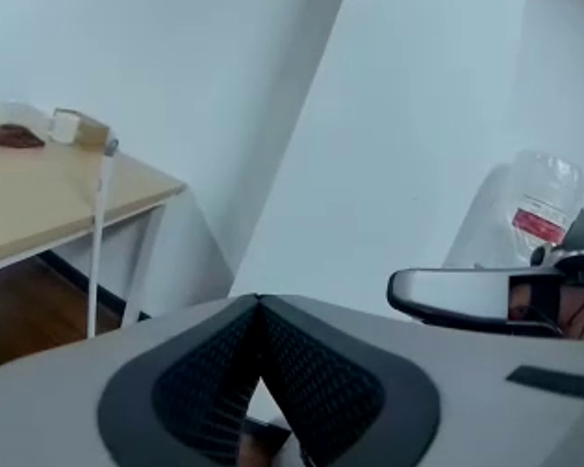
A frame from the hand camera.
Question: Can you tell if pixel (468, 275) is more than 300 mm away from the camera?
(A) No (B) Yes
Answer: (A) No

Question: closer one? pixel (481, 112) / pixel (184, 36)
(A) pixel (184, 36) (B) pixel (481, 112)
Answer: (B) pixel (481, 112)

Question: Which of pixel (501, 13) and pixel (32, 10) is at the front, depth-wise?
(A) pixel (501, 13) (B) pixel (32, 10)
Answer: (A) pixel (501, 13)

Question: Check whether the distance from the camera to pixel (393, 267) is below 1000 mm.
(A) Yes (B) No
Answer: (A) Yes

Question: If I'm looking through this camera, how far away is pixel (317, 230)?
(A) 774 mm (B) 1235 mm (C) 1970 mm (D) 485 mm
Answer: (A) 774 mm

